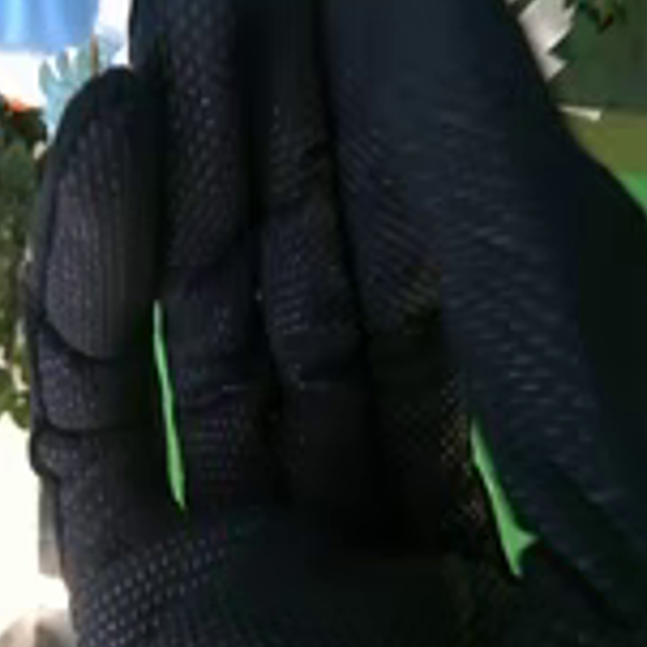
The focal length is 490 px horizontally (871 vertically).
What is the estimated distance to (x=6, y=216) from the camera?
2511 millimetres

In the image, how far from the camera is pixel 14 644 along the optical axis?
10.437 feet

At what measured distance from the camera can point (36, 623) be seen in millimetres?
3395

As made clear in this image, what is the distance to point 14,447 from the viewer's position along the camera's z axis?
3057mm

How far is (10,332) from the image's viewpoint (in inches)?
105.02
